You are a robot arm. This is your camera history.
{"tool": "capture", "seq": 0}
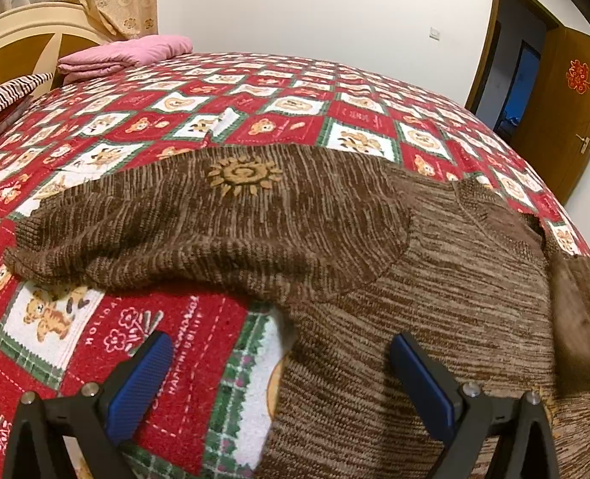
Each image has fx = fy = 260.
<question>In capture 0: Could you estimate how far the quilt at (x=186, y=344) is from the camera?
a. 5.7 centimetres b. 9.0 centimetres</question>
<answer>b</answer>
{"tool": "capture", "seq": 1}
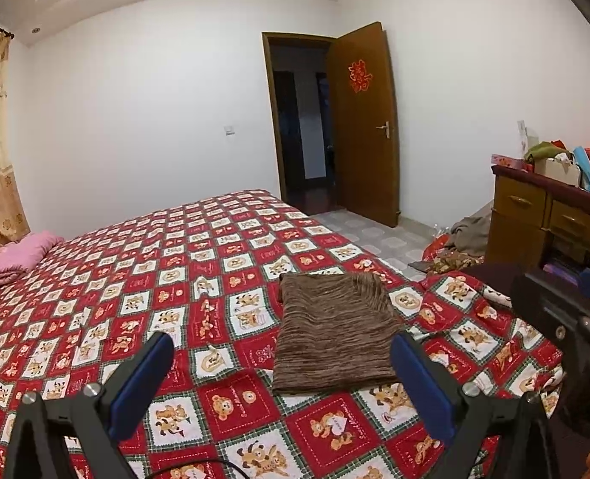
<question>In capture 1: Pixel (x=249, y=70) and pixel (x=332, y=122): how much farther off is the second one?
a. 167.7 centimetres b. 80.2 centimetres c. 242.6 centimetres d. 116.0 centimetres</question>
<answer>b</answer>
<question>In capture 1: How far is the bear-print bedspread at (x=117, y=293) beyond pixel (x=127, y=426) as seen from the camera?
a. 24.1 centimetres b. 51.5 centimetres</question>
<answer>b</answer>
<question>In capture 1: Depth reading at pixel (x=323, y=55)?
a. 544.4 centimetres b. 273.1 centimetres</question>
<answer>b</answer>
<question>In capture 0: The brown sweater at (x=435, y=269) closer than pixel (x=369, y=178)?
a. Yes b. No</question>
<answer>a</answer>
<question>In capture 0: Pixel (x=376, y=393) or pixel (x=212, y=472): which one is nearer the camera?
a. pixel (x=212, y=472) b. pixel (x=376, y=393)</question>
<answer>a</answer>
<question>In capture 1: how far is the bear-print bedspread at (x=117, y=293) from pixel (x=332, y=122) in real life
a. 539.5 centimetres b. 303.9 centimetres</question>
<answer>b</answer>
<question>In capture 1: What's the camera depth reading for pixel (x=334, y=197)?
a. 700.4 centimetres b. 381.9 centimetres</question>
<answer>b</answer>
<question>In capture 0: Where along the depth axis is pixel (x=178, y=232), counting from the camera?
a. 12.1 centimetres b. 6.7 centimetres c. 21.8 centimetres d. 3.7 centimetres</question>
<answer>a</answer>
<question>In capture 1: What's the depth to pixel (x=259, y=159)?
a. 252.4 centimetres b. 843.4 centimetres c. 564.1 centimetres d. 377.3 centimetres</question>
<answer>a</answer>
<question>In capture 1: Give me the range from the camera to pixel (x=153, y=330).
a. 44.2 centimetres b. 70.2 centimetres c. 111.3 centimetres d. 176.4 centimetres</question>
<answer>a</answer>
